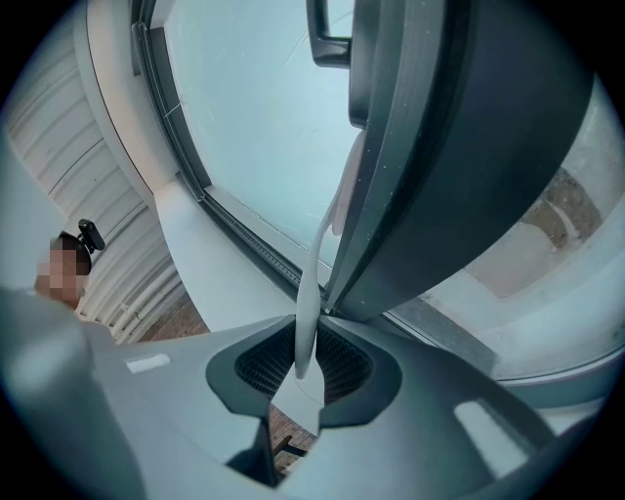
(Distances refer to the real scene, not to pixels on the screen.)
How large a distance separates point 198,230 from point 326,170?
0.658 m

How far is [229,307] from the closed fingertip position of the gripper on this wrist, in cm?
40.2

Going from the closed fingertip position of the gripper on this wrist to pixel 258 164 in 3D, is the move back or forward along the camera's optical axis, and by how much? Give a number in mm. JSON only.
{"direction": "forward", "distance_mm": 172}

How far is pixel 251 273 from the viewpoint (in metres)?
0.465

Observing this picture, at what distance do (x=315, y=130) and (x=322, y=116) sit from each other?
0.020 metres

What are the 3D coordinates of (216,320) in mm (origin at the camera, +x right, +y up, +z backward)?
(-284, -225, -365)

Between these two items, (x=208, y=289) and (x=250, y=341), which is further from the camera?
(x=208, y=289)

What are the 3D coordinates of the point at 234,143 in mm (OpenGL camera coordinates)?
(-179, 236, -280)

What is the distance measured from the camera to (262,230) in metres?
0.451

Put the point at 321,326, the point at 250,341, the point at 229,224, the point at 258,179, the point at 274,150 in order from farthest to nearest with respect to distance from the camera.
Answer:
the point at 229,224 > the point at 258,179 > the point at 274,150 > the point at 321,326 > the point at 250,341

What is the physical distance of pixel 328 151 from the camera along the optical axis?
0.158m

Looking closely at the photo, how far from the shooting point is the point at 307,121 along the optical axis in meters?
0.146

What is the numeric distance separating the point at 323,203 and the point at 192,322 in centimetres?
185.0

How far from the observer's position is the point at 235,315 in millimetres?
381

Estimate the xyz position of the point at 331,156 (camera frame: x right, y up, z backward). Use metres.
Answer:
(0.023, 0.105, -0.160)

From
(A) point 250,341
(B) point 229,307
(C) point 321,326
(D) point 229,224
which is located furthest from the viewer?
(D) point 229,224

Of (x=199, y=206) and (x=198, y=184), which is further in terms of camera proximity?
(x=199, y=206)

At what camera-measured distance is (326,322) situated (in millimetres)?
87

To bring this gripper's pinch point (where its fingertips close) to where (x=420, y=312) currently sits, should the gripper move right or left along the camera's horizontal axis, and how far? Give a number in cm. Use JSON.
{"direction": "right", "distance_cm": 30.8}

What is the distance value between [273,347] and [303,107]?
227 mm

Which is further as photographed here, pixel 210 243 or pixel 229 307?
pixel 210 243

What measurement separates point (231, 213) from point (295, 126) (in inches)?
17.43

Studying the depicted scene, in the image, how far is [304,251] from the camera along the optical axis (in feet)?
1.334

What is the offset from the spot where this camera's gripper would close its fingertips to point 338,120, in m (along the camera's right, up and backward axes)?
(0.034, 0.179, -0.017)

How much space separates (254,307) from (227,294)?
10.3cm

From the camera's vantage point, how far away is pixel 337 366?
2.89 inches

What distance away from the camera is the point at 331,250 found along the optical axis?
0.326 meters
